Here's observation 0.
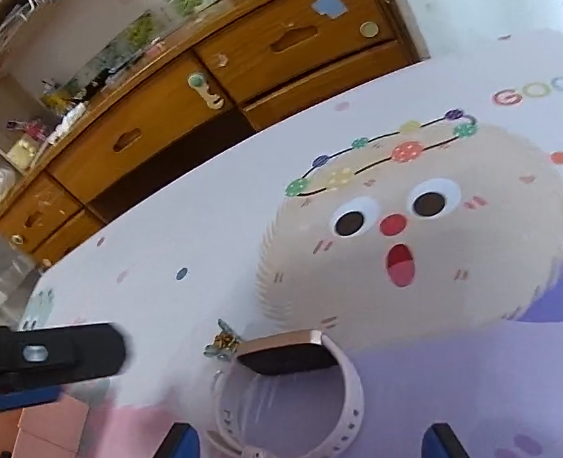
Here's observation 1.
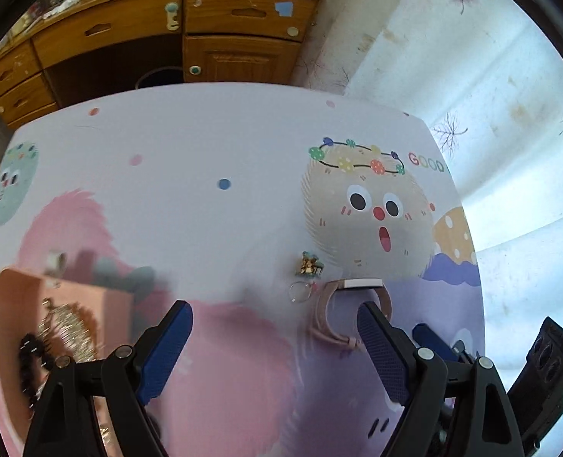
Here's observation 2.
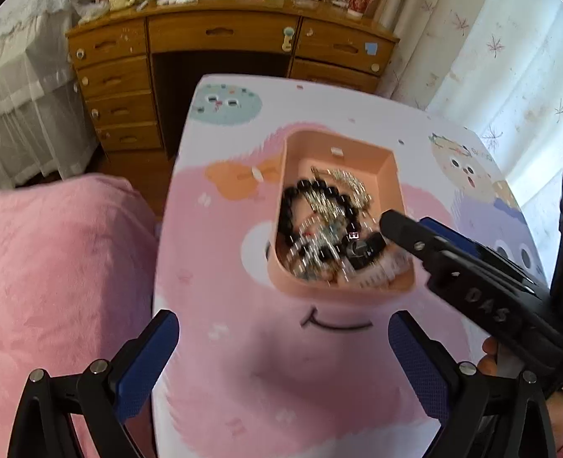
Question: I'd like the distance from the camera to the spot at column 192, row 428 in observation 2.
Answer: Relative to the camera, the spot at column 192, row 428 in observation 2 sits at a depth of 15.2 cm.

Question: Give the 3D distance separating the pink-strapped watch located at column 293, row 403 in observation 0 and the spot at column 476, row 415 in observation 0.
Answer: The direct distance between the pink-strapped watch located at column 293, row 403 in observation 0 and the spot at column 476, row 415 in observation 0 works out to 8.0 cm.

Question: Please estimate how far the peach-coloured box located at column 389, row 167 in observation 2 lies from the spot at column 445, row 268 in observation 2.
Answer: The actual distance between the peach-coloured box located at column 389, row 167 in observation 2 and the spot at column 445, row 268 in observation 2 is close to 22.1 cm.

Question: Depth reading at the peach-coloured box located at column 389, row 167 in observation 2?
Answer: The photo places the peach-coloured box located at column 389, row 167 in observation 2 at a depth of 28.5 cm.

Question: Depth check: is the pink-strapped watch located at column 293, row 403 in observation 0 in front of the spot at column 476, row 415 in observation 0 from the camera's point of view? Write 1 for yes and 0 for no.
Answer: 0

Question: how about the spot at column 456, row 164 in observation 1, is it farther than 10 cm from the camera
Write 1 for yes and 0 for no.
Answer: 1

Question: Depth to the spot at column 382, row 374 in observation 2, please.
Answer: From where the picture was taken, the spot at column 382, row 374 in observation 2 is about 19.8 cm away.

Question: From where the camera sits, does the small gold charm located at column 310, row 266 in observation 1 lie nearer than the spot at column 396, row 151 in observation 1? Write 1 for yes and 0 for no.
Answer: 1

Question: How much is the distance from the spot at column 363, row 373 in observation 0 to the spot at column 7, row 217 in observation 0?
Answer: Taking depth into account, the spot at column 363, row 373 in observation 0 and the spot at column 7, row 217 in observation 0 are 119.2 cm apart.

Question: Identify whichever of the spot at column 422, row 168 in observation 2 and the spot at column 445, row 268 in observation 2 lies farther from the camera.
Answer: Checking the spot at column 422, row 168 in observation 2 against the spot at column 445, row 268 in observation 2, the farther from the camera turns out to be the spot at column 422, row 168 in observation 2.

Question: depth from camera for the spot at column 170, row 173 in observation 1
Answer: The z-distance from the camera to the spot at column 170, row 173 in observation 1 is 18.8 cm.

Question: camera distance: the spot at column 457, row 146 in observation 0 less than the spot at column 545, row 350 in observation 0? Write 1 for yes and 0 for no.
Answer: 0

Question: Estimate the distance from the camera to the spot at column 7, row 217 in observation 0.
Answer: Along the camera's viewing axis, the spot at column 7, row 217 in observation 0 is 100.0 cm out.

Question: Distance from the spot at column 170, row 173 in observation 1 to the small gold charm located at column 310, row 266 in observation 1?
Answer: A straight line from the small gold charm located at column 310, row 266 in observation 1 to the spot at column 170, row 173 in observation 1 would be 14.3 cm long.

